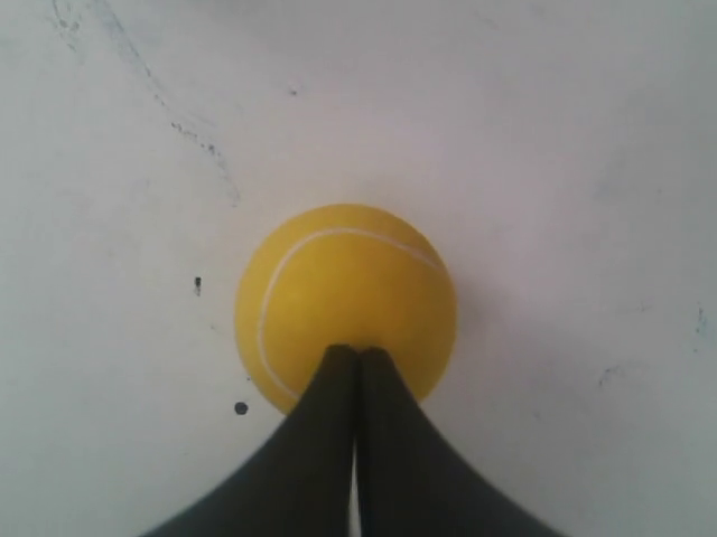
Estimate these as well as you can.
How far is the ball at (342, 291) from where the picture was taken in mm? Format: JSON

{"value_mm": 127}

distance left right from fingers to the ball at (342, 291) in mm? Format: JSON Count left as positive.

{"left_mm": 3}

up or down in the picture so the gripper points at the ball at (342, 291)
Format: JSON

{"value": "up"}

